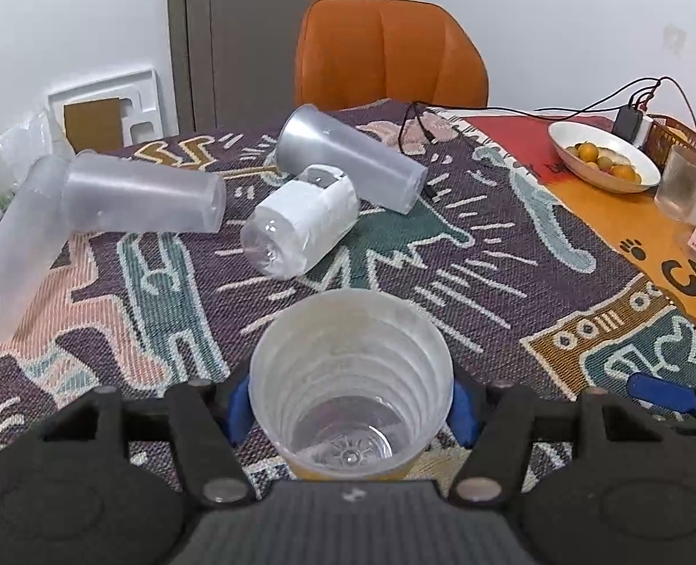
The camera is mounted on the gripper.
<question>Can you measure the spot at pixel (x=525, y=82) to the spot at pixel (x=622, y=287)?
(A) 189.8 centimetres
(B) 42.7 centimetres
(C) 90.0 centimetres</question>
<answer>(C)</answer>
<question>Need the camera-distance difference: the spot at pixel (x=111, y=107) minus the spot at pixel (x=74, y=321).
(A) 146.4 centimetres
(B) 104.5 centimetres
(C) 53.2 centimetres
(D) 74.5 centimetres</question>
<answer>(B)</answer>
<question>Camera distance of the spot at pixel (x=525, y=82)?
(A) 296.2 centimetres
(B) 208.2 centimetres
(C) 146.4 centimetres
(D) 102.9 centimetres</question>
<answer>(D)</answer>
<question>The spot at pixel (x=622, y=287) or the spot at pixel (x=649, y=128): which one is nearer the camera?
(A) the spot at pixel (x=622, y=287)
(B) the spot at pixel (x=649, y=128)</question>
<answer>(A)</answer>
<question>Quick check: how far is the spot at pixel (x=649, y=128) from the spot at pixel (x=339, y=181)?
(A) 273.6 centimetres
(B) 130.7 centimetres
(C) 62.4 centimetres
(D) 29.8 centimetres</question>
<answer>(C)</answer>
<question>Depth-wise, which is further back, the spot at pixel (x=339, y=181) or the spot at pixel (x=524, y=381)?
(A) the spot at pixel (x=524, y=381)
(B) the spot at pixel (x=339, y=181)</question>
<answer>(B)</answer>
<question>How long would a straight line from the spot at pixel (x=74, y=321) to the spot at pixel (x=524, y=381) be?
(A) 52.7 centimetres
(B) 22.7 centimetres
(C) 14.9 centimetres
(D) 34.6 centimetres</question>
<answer>(D)</answer>
